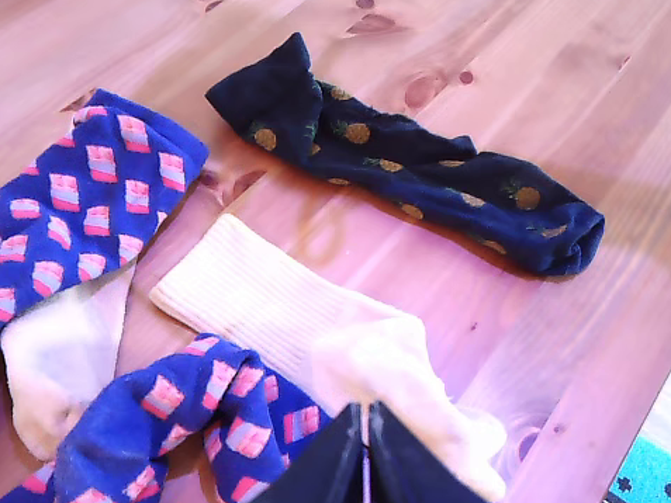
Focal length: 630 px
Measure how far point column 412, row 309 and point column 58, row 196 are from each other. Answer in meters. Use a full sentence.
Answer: A straight line from point column 412, row 309 to point column 58, row 196 would be 0.22 meters long.
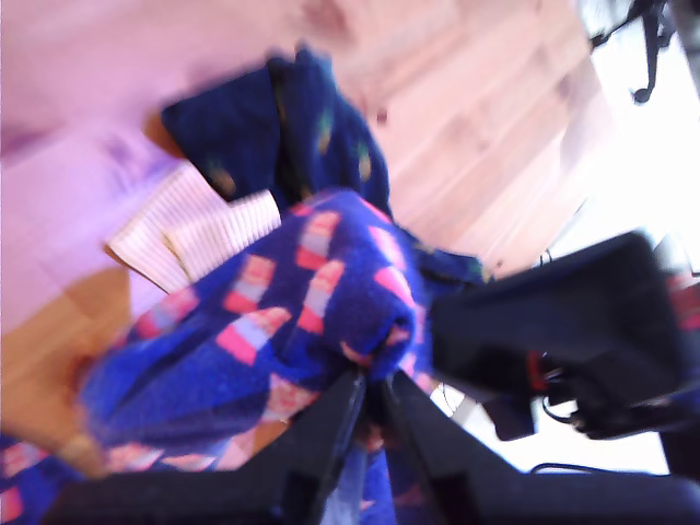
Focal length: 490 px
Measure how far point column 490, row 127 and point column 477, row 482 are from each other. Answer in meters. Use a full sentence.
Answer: A straight line from point column 490, row 127 to point column 477, row 482 would be 0.55 meters long.
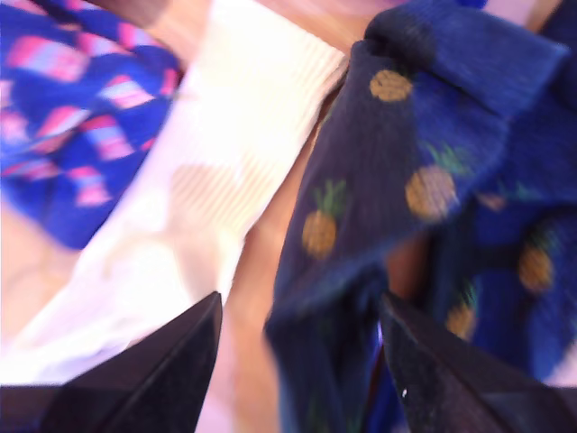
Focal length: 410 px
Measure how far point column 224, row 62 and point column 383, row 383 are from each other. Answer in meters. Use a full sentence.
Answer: A straight line from point column 224, row 62 to point column 383, row 383 would be 0.16 meters long.
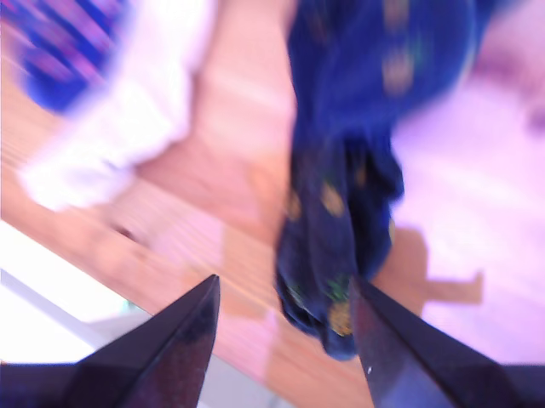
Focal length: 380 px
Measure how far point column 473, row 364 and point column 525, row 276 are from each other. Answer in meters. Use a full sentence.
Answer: A straight line from point column 473, row 364 to point column 525, row 276 would be 0.18 meters long.
